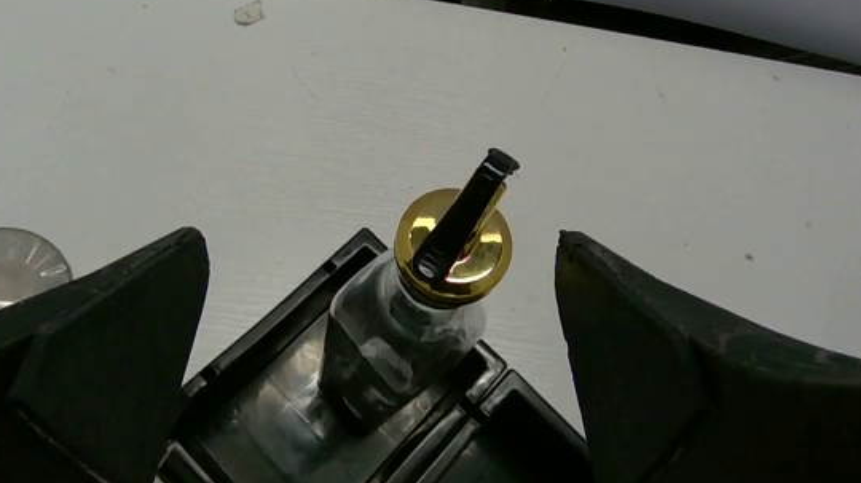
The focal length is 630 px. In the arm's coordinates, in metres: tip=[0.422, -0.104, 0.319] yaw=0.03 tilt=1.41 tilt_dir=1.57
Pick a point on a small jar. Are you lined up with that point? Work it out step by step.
Small jar: at (407, 319)
Going straight down, the gripper lands at: (306, 425)
Offset right in the image: about 0.021 m
Offset up in the image: about 0.004 m
Image right, in the arm's axes = (cos(yaw), sin(yaw)) = (cos(0.03), sin(0.03)) = (1.000, 0.030)
Image up, in the arm's axes = (-sin(yaw), cos(yaw)) = (-0.030, 1.000)
Move = offset right * image right + offset up * image up = 0.021 * (1.000, 0.030) + 0.004 * (-0.030, 1.000) = (0.021, 0.005) m
Goal = tip + move = (0.422, -0.104) + (0.021, 0.005) = (0.443, -0.099) m
Length of the move = sqrt(0.021^2 + 0.005^2) = 0.022 m
Lined up (within 0.02 m)? 0.022 >= 0.02, so no
